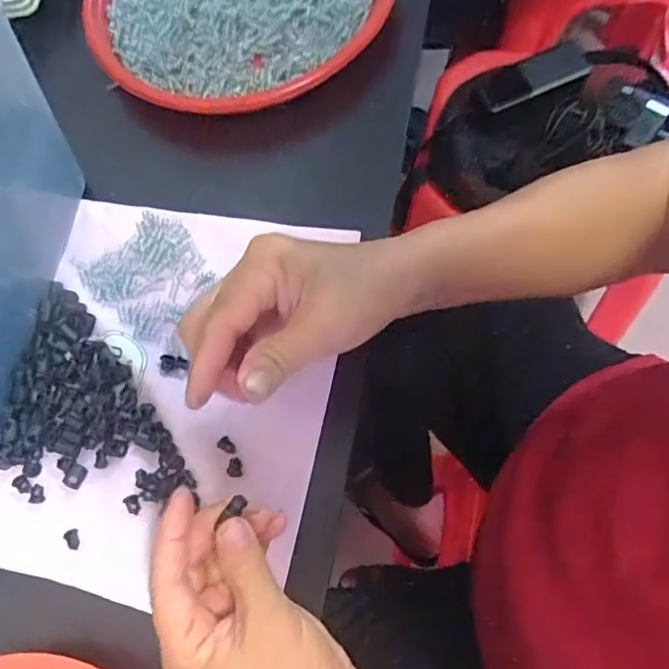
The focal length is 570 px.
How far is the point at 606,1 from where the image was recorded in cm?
93.5

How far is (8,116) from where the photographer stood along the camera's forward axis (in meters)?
0.353

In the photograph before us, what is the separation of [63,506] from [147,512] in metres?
0.059

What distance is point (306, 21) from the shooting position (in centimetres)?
45.3

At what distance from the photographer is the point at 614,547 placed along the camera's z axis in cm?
33.5

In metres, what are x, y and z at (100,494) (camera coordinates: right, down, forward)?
(-0.146, 0.100, 0.332)

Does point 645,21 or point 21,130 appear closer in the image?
point 21,130

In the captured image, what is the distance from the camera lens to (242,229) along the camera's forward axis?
0.398 meters

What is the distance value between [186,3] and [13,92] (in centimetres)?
18.0

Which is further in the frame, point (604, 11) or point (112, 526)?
point (604, 11)

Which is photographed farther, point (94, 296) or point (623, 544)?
point (94, 296)

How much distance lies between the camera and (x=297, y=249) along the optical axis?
0.284 metres

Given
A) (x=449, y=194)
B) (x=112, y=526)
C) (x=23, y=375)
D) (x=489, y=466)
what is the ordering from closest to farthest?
(x=112, y=526), (x=23, y=375), (x=489, y=466), (x=449, y=194)

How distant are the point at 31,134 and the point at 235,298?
210 millimetres

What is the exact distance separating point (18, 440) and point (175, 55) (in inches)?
12.36

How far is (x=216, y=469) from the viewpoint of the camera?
330 millimetres

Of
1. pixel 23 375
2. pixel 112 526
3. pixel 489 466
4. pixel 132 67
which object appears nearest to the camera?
pixel 112 526

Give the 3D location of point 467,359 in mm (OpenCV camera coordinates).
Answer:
(148, 33, 668)

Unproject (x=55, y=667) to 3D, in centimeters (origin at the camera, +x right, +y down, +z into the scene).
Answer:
(-14.9, 17.8, 27.4)

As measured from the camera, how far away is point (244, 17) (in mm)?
457

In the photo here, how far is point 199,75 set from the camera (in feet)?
1.471

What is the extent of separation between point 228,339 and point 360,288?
6.8 centimetres

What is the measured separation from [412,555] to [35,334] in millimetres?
641
